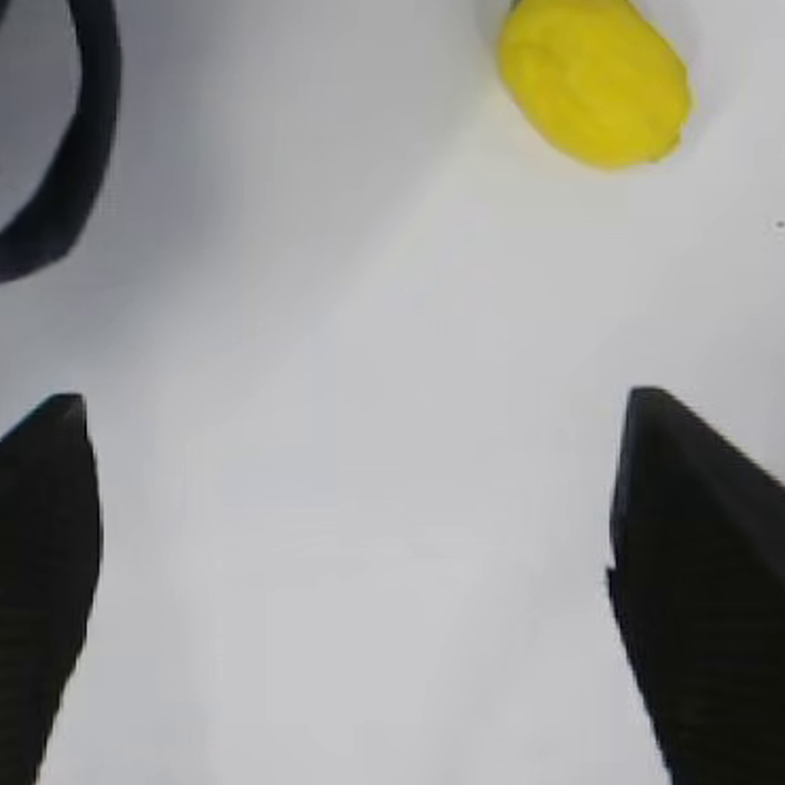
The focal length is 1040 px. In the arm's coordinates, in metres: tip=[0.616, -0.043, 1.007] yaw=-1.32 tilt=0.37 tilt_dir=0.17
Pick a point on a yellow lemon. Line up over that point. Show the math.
Yellow lemon: at (595, 77)
Where the gripper would land: (318, 282)
Gap right in the picture ≈ 0.083 m
Gap up in the picture ≈ 0.065 m
Picture right, in the arm's axes = (cos(yaw), sin(yaw)) = (cos(-1.32), sin(-1.32)) = (0.248, -0.969)
Picture up, in the arm's axes = (-sin(yaw), cos(yaw)) = (0.969, 0.248)
Move = gap right * picture right + gap up * picture up = 0.083 * (0.248, -0.969) + 0.065 * (0.969, 0.248) = (0.084, -0.064) m
Goal = tip + move = (0.616, -0.043) + (0.084, -0.064) = (0.700, -0.107) m
Length of the move = sqrt(0.084^2 + (-0.064)^2) = 0.106 m
Lined up to begin with (within 0.02 m)? 0.106 >= 0.02, so no
